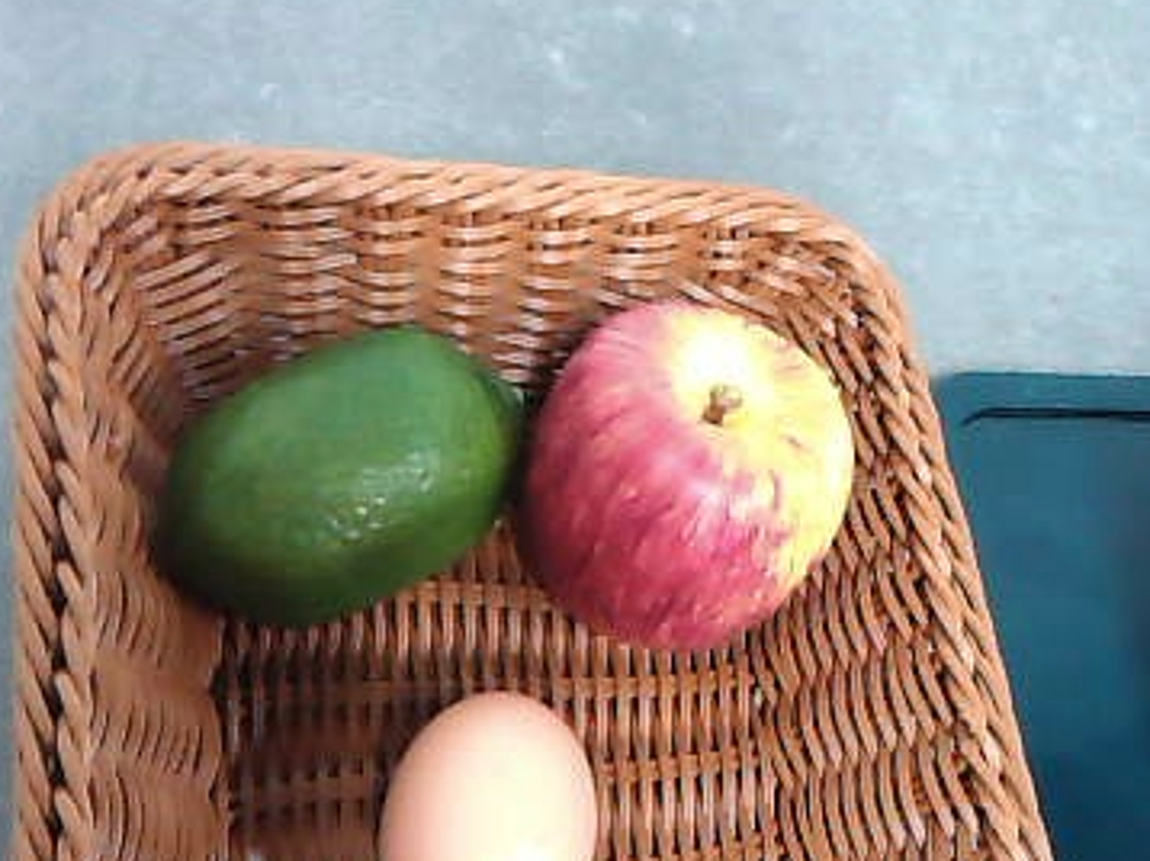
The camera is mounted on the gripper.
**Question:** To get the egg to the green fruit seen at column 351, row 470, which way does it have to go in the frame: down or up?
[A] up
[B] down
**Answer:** A

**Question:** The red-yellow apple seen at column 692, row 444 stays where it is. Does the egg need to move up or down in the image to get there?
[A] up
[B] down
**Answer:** A

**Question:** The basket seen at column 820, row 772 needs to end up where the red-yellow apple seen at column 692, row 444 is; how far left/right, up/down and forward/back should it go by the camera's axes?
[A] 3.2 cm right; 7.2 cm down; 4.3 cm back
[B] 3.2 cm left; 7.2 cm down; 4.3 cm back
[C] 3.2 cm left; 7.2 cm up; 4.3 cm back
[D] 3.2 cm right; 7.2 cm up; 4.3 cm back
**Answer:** C

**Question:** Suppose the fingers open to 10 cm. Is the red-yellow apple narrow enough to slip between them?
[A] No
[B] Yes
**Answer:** B

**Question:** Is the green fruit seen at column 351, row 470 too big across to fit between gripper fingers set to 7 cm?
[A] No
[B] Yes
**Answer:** A

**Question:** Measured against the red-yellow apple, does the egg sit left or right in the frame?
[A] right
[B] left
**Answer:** B

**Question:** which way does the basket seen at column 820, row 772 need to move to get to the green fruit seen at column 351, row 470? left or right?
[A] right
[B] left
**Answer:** B

